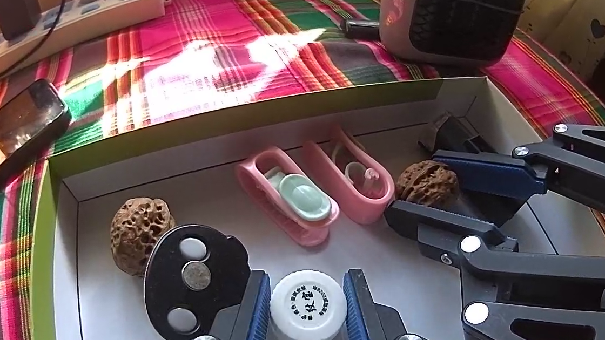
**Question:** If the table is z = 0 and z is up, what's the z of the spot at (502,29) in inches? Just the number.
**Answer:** 1.9

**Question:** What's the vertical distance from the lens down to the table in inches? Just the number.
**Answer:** 5.0

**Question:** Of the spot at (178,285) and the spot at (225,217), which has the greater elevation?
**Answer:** spot at (178,285)

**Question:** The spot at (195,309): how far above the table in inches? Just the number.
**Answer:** 0.7

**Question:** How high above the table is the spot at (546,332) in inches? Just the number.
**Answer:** 2.3

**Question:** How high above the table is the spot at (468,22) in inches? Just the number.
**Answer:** 1.9

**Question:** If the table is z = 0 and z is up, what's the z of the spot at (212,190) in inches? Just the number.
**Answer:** 0.0

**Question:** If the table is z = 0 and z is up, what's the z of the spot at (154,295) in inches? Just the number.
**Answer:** 0.9

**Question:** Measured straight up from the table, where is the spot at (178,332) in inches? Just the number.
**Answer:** 0.7

